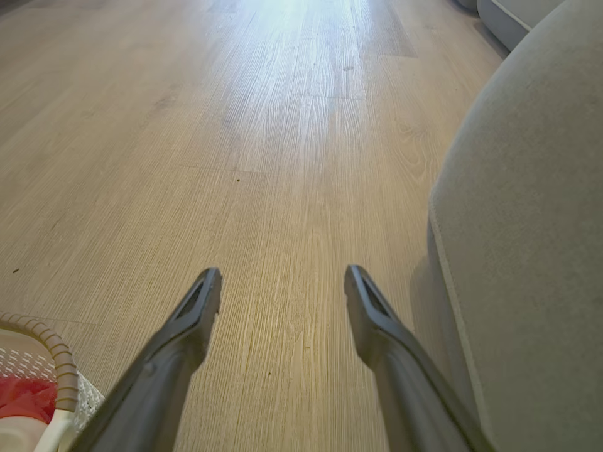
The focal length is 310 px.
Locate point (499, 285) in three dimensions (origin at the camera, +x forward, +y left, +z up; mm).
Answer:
(227, -137, -42)

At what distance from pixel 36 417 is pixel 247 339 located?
205 mm

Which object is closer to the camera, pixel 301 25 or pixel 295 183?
pixel 295 183

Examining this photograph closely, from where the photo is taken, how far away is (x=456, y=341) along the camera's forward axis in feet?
0.915

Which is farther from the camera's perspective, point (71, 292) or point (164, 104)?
point (164, 104)

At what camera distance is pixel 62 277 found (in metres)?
0.400

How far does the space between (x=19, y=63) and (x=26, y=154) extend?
1.620 ft

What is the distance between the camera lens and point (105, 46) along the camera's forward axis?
0.917 meters

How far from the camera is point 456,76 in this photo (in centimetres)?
89.4

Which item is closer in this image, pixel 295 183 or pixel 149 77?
pixel 295 183

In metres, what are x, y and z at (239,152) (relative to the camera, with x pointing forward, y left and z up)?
(0.603, 0.121, 0.141)

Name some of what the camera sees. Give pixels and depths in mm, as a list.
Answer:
- seat [568,219]: 177 mm
- pale wood-grain floor [268,125]: 672 mm

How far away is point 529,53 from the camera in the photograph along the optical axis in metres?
0.243

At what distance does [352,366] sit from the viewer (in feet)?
1.171

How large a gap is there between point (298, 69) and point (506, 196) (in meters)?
0.776

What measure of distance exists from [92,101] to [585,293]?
0.892 metres

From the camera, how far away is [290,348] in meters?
0.365

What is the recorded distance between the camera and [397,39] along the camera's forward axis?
1.069m
